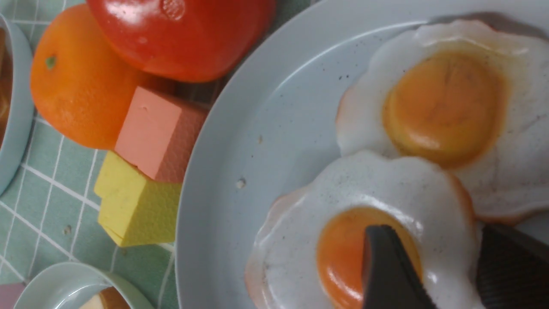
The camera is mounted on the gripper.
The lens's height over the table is 0.148 m.
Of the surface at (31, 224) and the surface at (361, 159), the surface at (31, 224) is lower.
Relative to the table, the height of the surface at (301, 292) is 0.026 m.
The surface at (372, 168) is 0.023 m above the table.
